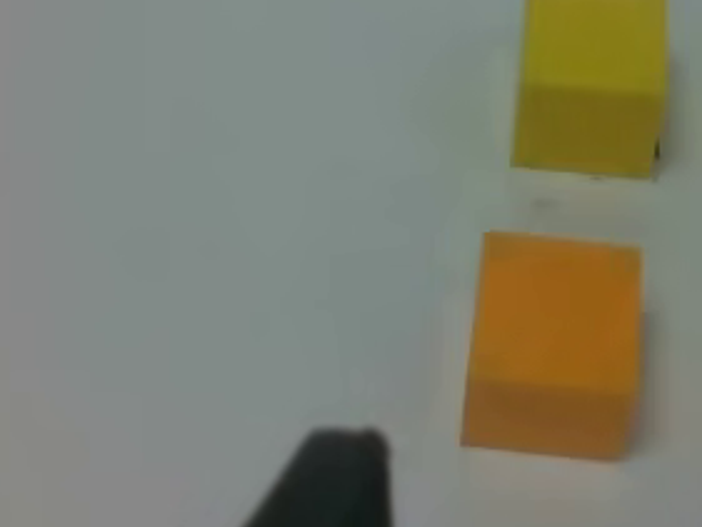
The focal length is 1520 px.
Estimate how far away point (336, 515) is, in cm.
10.6
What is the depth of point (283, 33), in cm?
45.5
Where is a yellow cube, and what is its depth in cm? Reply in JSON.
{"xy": [593, 81], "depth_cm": 40.1}
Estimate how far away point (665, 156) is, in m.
0.44
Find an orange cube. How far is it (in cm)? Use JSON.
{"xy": [553, 363], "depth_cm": 34.9}
